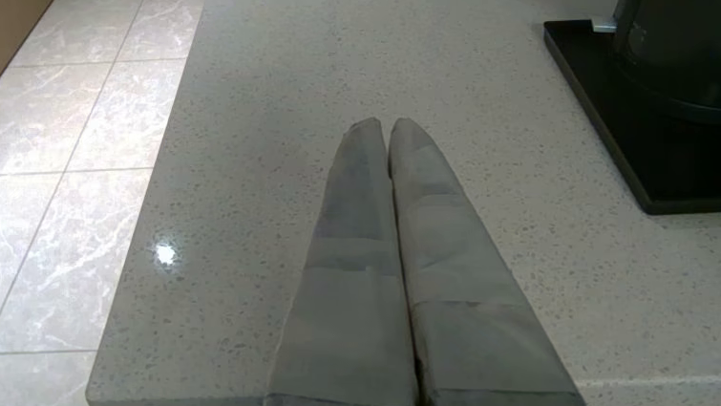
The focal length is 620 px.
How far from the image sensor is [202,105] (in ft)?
1.78

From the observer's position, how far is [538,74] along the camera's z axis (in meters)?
0.56

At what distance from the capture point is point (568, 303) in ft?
1.26

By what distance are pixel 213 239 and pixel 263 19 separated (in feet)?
1.01

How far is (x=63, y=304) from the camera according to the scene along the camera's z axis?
1.41 m

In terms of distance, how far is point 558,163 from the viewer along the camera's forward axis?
0.47 meters

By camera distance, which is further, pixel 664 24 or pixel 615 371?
pixel 664 24

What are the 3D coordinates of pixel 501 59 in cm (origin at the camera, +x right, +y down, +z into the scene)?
(13.0, -13.3, 57.9)

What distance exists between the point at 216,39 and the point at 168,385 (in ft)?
1.27

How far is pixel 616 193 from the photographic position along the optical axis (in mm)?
450

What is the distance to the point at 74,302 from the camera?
1.41 m

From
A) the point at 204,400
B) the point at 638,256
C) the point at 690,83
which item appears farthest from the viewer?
the point at 690,83

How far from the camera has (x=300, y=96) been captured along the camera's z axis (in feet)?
1.79

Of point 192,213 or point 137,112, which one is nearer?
point 192,213

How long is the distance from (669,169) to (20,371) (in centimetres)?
131.6

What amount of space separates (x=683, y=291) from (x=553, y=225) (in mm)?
86

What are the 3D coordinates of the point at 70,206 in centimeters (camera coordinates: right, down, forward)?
(-78.1, 1.0, 163.1)

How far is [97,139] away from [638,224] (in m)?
1.74

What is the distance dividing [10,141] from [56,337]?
798 mm

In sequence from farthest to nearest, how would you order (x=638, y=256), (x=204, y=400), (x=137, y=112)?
(x=137, y=112)
(x=638, y=256)
(x=204, y=400)

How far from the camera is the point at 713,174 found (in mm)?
446

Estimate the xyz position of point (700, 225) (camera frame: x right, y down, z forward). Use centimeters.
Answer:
(22.6, 1.5, 42.7)

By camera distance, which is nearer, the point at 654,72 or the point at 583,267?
the point at 583,267
